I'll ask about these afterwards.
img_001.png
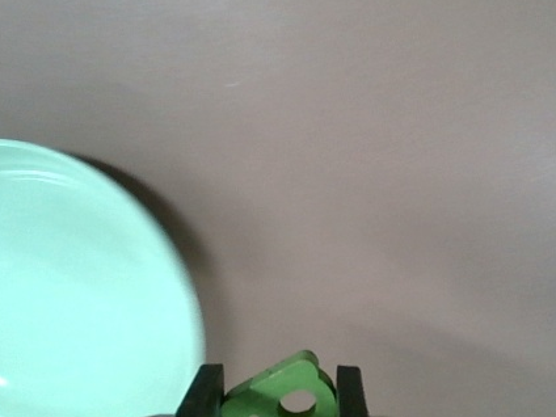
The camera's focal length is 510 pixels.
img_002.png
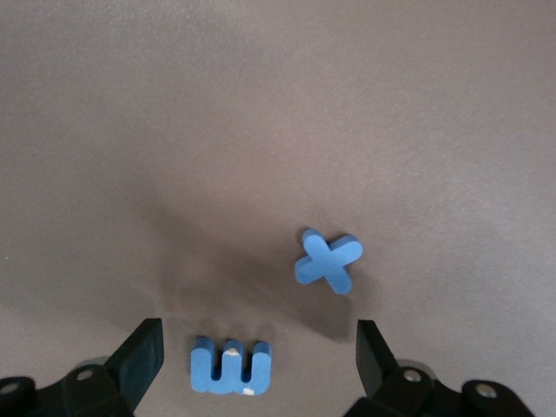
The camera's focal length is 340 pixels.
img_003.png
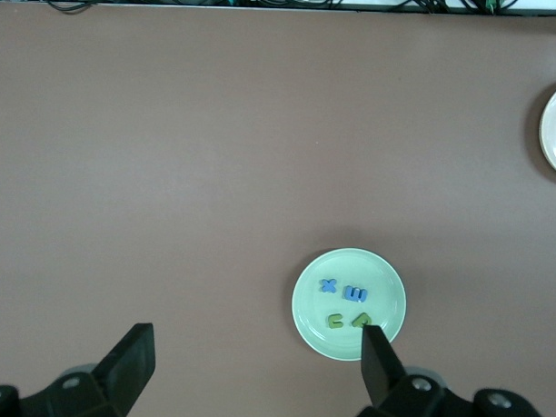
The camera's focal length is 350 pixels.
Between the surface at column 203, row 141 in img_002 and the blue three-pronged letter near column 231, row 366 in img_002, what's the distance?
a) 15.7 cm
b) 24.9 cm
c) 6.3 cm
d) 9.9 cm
d
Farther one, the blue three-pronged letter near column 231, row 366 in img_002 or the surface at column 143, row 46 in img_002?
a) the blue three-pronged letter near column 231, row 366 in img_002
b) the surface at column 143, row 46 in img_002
a
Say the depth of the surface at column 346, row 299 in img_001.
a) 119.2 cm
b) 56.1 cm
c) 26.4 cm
c
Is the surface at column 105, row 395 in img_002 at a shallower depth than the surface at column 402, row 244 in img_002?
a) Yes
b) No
a
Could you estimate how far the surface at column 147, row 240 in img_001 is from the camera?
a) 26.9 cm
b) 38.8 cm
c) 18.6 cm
a
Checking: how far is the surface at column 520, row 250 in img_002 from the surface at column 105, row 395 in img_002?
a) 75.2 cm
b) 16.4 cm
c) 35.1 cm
b
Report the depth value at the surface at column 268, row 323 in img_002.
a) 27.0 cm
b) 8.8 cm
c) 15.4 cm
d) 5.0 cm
c
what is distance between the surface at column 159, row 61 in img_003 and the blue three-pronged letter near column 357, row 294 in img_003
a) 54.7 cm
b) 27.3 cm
a
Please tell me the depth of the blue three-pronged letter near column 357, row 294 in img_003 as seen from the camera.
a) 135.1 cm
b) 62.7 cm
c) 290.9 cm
b
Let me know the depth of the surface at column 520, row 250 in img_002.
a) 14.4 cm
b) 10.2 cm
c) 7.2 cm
a
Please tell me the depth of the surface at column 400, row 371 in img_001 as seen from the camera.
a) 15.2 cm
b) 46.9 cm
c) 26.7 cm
c
